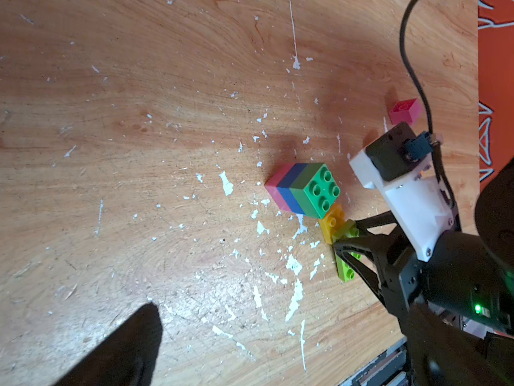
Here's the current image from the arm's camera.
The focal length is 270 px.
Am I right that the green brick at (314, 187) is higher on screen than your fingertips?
Yes

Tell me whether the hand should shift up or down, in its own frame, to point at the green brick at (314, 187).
Down

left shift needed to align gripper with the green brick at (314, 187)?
No

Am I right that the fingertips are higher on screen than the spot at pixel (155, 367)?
Yes

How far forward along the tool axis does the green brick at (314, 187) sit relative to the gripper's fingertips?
0.123 meters

